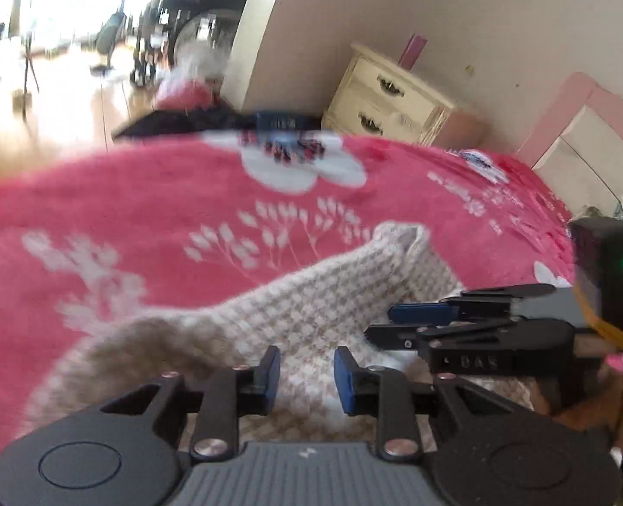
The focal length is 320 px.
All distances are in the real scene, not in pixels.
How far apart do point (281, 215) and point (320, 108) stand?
1331mm

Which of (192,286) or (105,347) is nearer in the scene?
(105,347)

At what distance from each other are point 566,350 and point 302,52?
1442mm

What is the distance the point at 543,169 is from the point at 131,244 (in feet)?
4.257

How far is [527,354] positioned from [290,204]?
0.268 metres

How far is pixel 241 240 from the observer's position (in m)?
0.284

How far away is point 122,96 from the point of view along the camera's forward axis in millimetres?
1433

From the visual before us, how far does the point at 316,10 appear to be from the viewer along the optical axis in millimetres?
1070

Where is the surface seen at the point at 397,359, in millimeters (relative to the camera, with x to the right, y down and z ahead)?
(65, 79, 225)

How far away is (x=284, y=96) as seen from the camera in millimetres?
1358

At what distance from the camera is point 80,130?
114.8 centimetres

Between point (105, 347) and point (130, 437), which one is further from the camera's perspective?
point (105, 347)

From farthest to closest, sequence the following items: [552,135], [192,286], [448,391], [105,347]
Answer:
[552,135] > [192,286] > [105,347] > [448,391]

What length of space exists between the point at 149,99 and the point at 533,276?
6.016ft

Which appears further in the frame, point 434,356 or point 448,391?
point 434,356

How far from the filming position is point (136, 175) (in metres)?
0.292

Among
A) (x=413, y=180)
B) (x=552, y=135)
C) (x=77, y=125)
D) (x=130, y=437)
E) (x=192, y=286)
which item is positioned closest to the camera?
(x=130, y=437)

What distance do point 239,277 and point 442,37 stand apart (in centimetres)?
161.5

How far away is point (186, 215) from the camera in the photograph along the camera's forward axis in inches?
11.05

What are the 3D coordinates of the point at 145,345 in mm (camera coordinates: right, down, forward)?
(-98, 54, 166)

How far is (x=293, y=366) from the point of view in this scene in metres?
0.192

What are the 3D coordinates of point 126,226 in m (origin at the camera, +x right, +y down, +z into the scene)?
(-0.161, -0.026, 0.248)

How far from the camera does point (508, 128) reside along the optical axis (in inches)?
42.48
